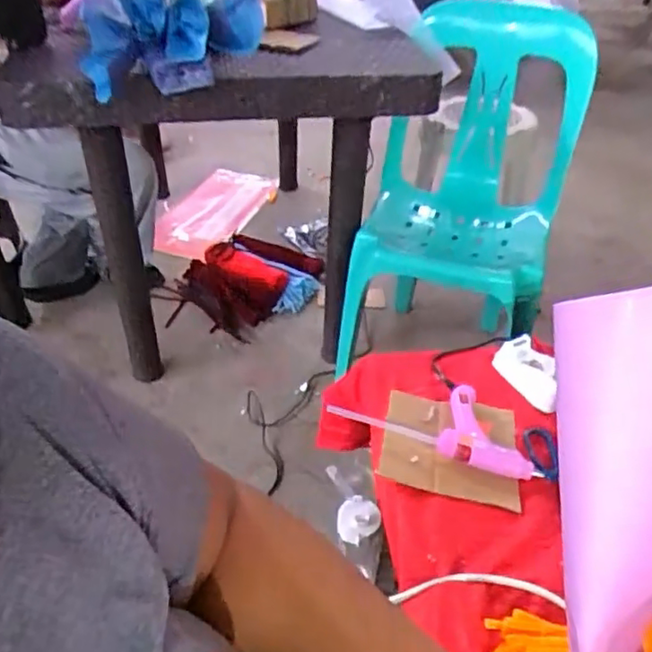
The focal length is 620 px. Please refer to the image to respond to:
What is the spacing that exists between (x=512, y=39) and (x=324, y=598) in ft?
4.093

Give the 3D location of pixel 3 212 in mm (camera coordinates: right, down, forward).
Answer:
(-871, -305, 1655)

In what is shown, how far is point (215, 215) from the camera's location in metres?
2.303

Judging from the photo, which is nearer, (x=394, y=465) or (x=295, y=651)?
(x=295, y=651)

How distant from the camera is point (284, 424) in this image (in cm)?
140.8

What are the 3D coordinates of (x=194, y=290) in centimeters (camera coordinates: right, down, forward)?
(-39.5, -10.7, 184.2)

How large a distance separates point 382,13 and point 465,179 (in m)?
0.394

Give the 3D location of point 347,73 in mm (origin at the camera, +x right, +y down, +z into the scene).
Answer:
(38, -442, 1087)

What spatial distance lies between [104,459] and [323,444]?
2.198ft

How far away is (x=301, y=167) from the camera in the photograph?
2287 mm

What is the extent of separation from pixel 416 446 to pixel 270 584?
1.021 feet

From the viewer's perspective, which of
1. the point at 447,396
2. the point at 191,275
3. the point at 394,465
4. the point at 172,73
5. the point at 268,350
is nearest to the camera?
the point at 394,465

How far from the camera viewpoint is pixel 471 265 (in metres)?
1.231

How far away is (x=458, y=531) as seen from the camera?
0.630 meters

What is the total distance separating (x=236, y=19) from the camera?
101.4 cm

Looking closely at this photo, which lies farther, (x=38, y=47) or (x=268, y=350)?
(x=268, y=350)

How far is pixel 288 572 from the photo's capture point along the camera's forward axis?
42.2 centimetres

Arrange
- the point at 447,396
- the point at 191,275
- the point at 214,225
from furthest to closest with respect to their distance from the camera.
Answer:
the point at 214,225, the point at 191,275, the point at 447,396

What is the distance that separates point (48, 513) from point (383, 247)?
3.462 ft

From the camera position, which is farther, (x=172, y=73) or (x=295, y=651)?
(x=172, y=73)

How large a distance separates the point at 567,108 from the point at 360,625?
1.197m

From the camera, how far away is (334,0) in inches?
55.03

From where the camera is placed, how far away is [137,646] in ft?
0.820
